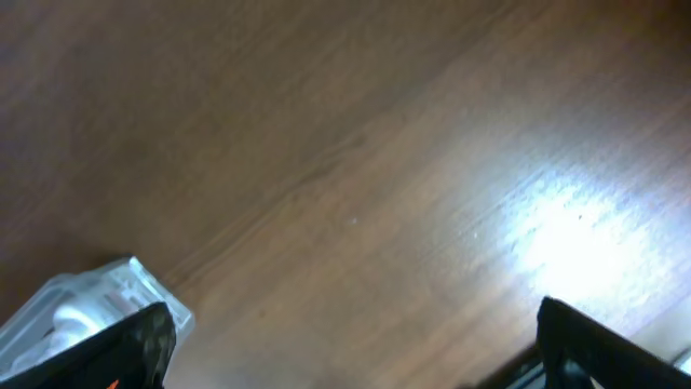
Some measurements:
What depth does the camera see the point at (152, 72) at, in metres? The depth is 0.366 m.
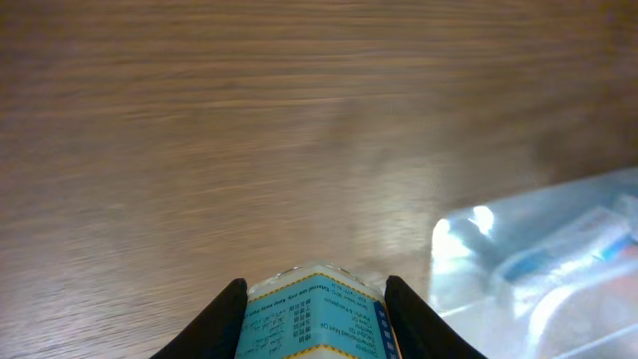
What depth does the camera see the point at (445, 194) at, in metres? The depth is 0.250 m.
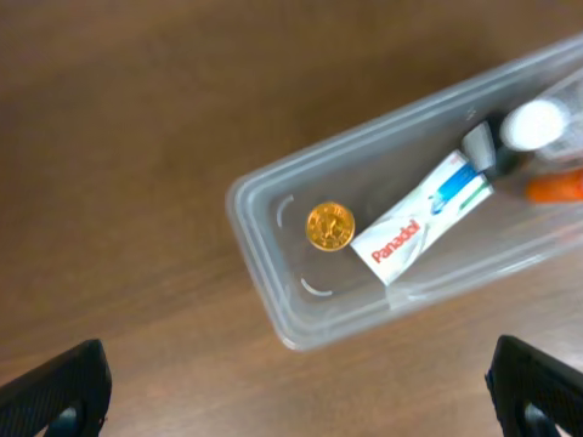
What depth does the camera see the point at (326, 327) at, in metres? The depth is 0.372 m.
